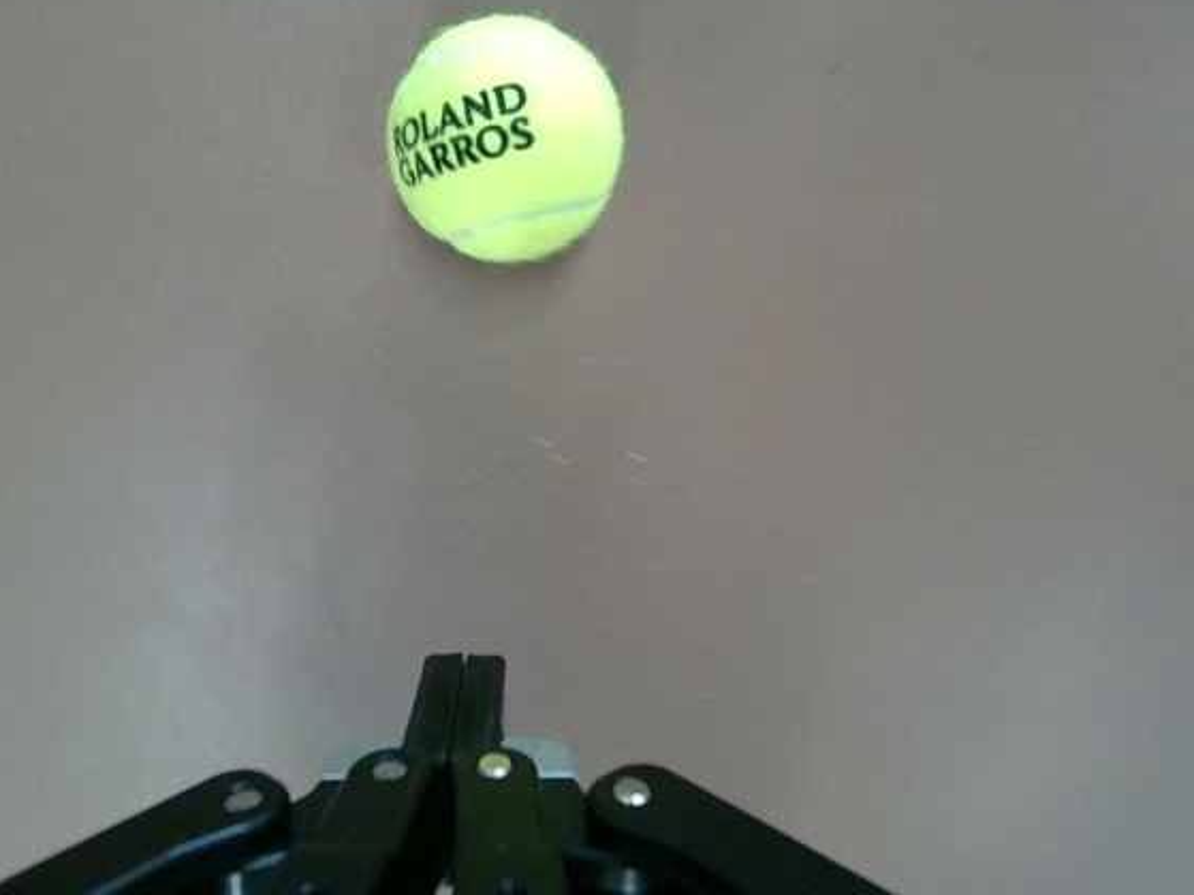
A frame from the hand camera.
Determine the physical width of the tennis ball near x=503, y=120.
6.3 centimetres.
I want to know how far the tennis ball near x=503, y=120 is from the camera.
20.9 centimetres.
